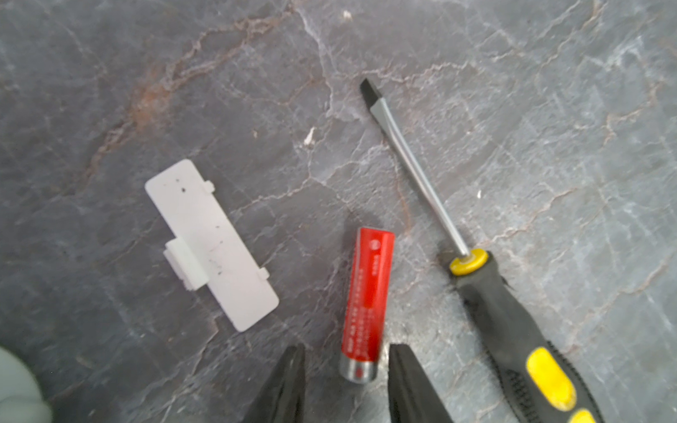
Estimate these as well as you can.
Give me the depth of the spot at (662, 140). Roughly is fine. 137 mm, roughly.
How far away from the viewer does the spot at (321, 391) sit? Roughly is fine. The camera is 104 mm from the spot at (321, 391).
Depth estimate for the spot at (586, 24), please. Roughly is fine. Depth: 130 mm.
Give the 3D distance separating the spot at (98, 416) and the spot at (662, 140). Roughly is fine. roughly 260 mm
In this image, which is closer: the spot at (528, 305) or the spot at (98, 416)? The spot at (98, 416) sits closer.
